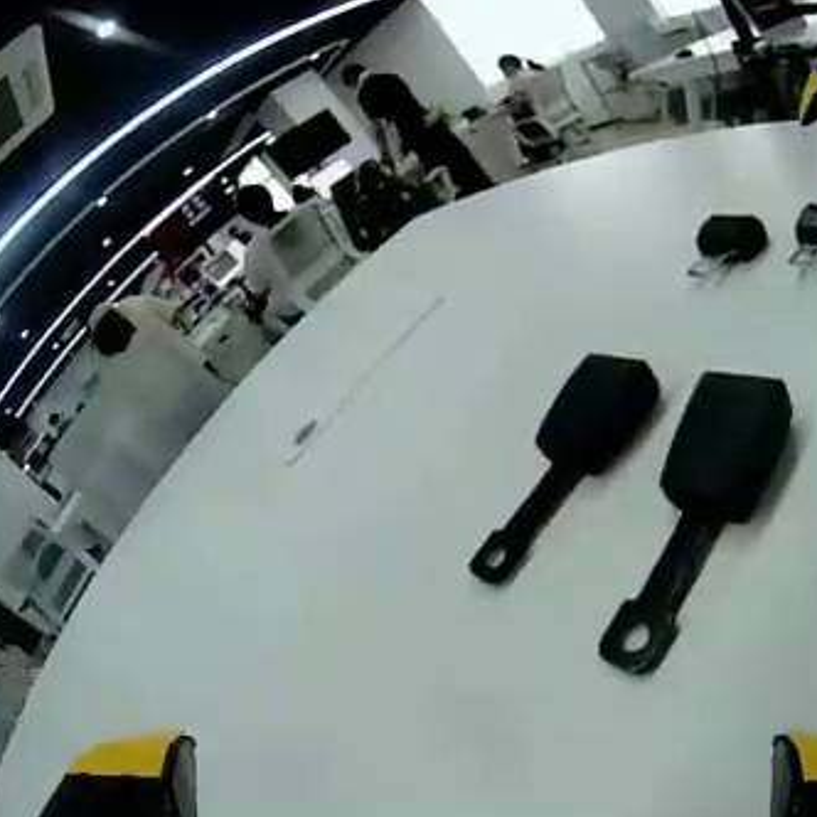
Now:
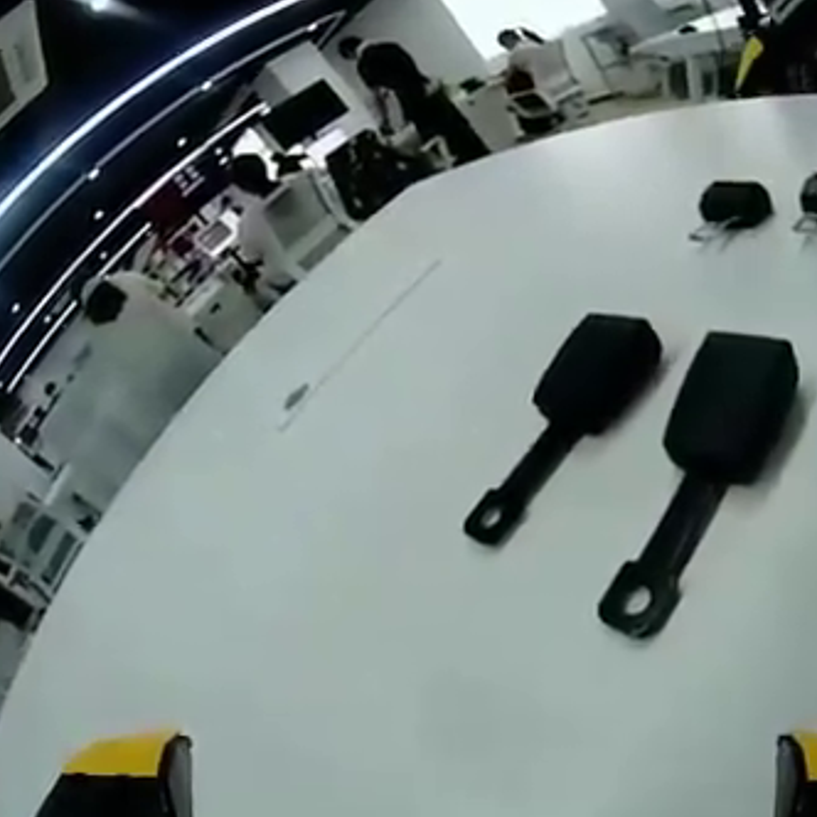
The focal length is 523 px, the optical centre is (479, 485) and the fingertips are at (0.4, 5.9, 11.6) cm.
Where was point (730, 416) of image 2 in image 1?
[726, 457]
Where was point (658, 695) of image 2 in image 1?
[656, 729]
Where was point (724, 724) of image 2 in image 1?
[720, 756]
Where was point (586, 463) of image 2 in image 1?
[587, 504]
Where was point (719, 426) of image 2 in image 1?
[715, 467]
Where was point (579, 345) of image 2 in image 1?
[579, 386]
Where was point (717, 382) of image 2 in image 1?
[712, 423]
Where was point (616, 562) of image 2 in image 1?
[616, 601]
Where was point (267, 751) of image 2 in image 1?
[276, 776]
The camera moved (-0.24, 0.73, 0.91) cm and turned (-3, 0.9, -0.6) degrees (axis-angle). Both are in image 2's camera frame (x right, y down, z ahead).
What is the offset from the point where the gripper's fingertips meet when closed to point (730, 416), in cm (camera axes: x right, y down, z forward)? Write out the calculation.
In image 1: (726, 457)
Lens distortion: too large to triangulate
Estimated depth ≈ 21.0 cm
Right of the camera ≈ 11.0 cm
Down from the camera ≈ -3.0 cm
From the fingertips = (right, down, depth) - fingertips = (11.0, -3.0, 21.0) - (0.4, 5.9, 11.6) = (10.6, -8.9, 9.4) cm
Is that point where the fingertips would close? no
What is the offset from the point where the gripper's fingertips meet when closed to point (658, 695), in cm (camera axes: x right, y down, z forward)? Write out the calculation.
In image 1: (656, 729)
Lens distortion: too large to triangulate
Estimated depth ≈ 18.4 cm
Right of the camera ≈ 7.0 cm
Down from the camera ≈ 8.2 cm
From the fingertips = (right, down, depth) - fingertips = (7.0, 8.2, 18.4) - (0.4, 5.9, 11.6) = (6.6, 2.3, 6.8) cm
Is that point where the fingertips would close? no
